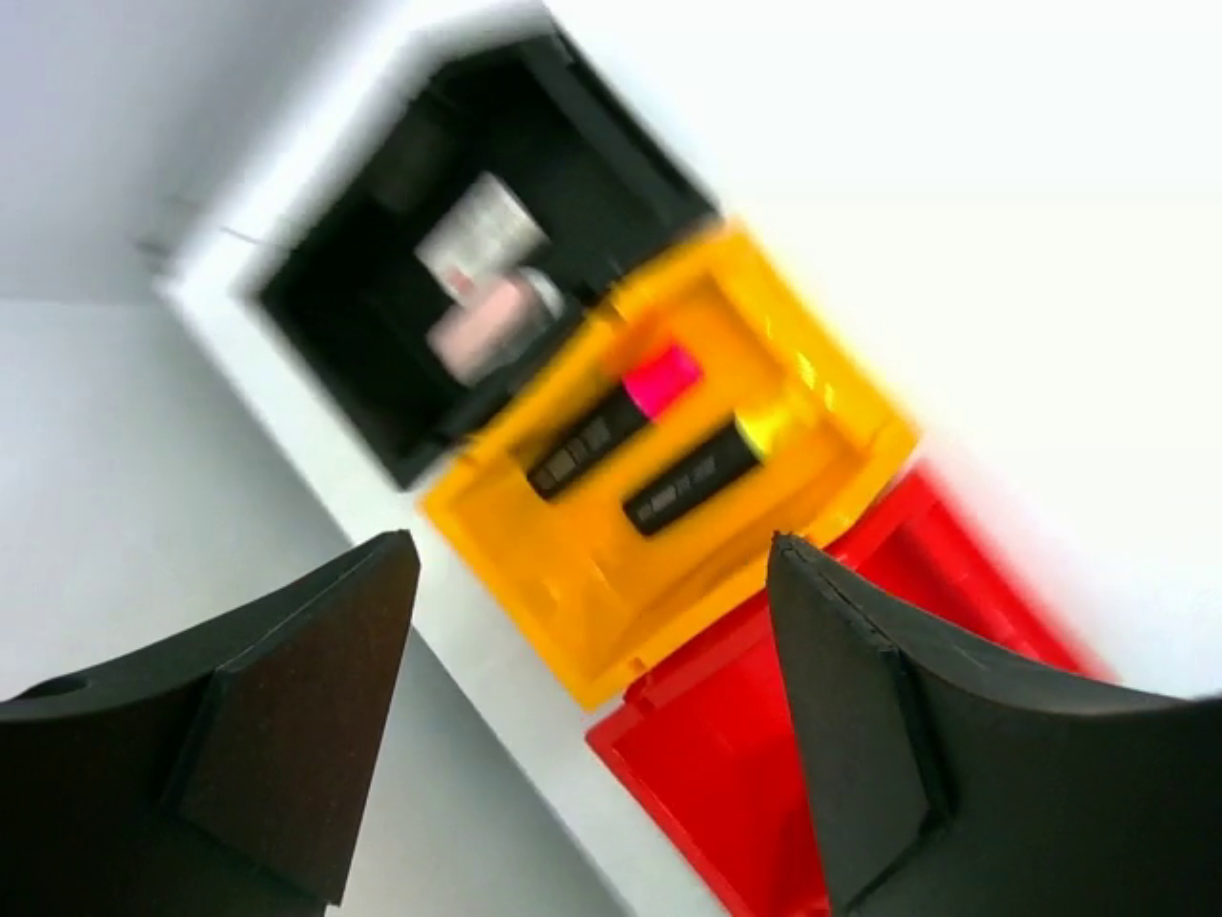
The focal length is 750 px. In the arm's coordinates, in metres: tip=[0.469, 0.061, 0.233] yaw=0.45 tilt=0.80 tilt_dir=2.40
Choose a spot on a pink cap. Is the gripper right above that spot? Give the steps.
Pink cap: pixel (655, 383)
Where the gripper would land: (763, 440)
Gap right in the picture ≈ -0.050 m
Gap up in the picture ≈ 0.025 m
Picture right, in the arm's axes = (cos(yaw), sin(yaw)) = (cos(0.45), sin(0.45)) = (0.900, 0.435)
Picture up, in the arm's axes = (-sin(yaw), cos(yaw)) = (-0.435, 0.900)
Move = gap right * picture right + gap up * picture up = -0.050 * (0.900, 0.435) + 0.025 * (-0.435, 0.900) = (-0.056, 0.001) m
New position = tip + move = (0.469, 0.061) + (-0.056, 0.001) = (0.413, 0.062) m
Length of the move = sqrt((-0.056)^2 + 0.001^2) = 0.056 m
Lined up (within 0.02 m)? 0.056 >= 0.02, so no
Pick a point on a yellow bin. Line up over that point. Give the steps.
Yellow bin: pixel (604, 597)
Where the gripper would land: (763, 440)
Gap right in the picture ≈ -0.078 m
Gap up in the picture ≈ -0.082 m
Picture right, in the arm's axes = (cos(yaw), sin(yaw)) = (cos(0.45), sin(0.45)) = (0.900, 0.435)
Picture up, in the arm's axes = (-sin(yaw), cos(yaw)) = (-0.435, 0.900)
Move = gap right * picture right + gap up * picture up = -0.078 * (0.900, 0.435) + (-0.082) * (-0.435, 0.900) = (-0.035, -0.108) m
New position = tip + move = (0.469, 0.061) + (-0.035, -0.108) = (0.434, -0.047) m
Length of the move = sqrt((-0.035)^2 + (-0.108)^2) = 0.114 m
Lined up before the move (within 0.02 m)? 0.114 >= 0.02, so no
